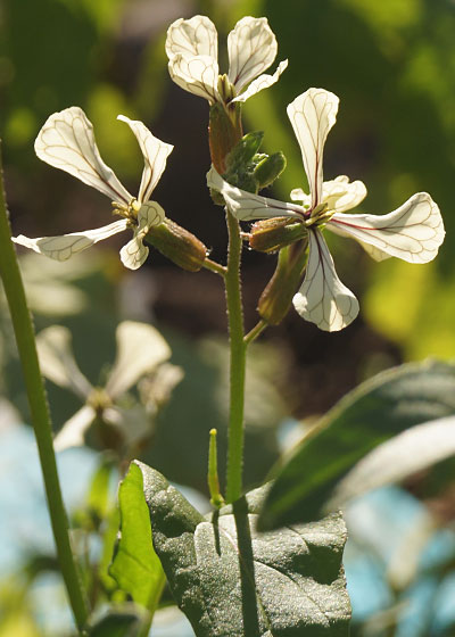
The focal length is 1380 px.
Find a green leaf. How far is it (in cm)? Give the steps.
Position in the image: (137, 546)
Edge pixels: (130, 465), (146, 607)
Span in the image = √((146 − 130)² + (607 − 465)²) = 143 px
Actual span ≈ 1.8 cm
Distance = focal length × actual span / span in the image = 1380 × 1.8 / 143 = 17.4 cm
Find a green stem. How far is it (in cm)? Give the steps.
Position in the image: (234, 362)
Edge pixels: (228, 212), (237, 498)
Span in the image = √((237 − 228)² + (498 − 212)²) = 286 px
Actual span ≈ 3.5 cm
Distance = focal length × actual span / span in the image = 1380 × 3.5 / 286 = 16.9 cm
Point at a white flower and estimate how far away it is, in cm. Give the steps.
Position in the image: (330, 214)
Edge pixels: (289, 105), (357, 312)
Span in the image = √((357 − 289)² + (312 − 105)²) = 218 px
Actual span ≈ 2.7 cm
Distance = focal length × actual span / span in the image = 1380 × 2.7 / 218 = 17.1 cm
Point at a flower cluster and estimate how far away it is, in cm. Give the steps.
Position in the image: (304, 207)
Edge pixels: (51, 115), (440, 241)
Span in the image = √((440 − 51)² + (241 − 115)²) = 409 px
Actual span ≈ 5.1 cm
Distance = focal length × actual span / span in the image = 1380 × 5.1 / 409 = 17.2 cm
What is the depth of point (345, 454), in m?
0.151
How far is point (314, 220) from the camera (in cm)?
17.1
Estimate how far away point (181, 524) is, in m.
0.161
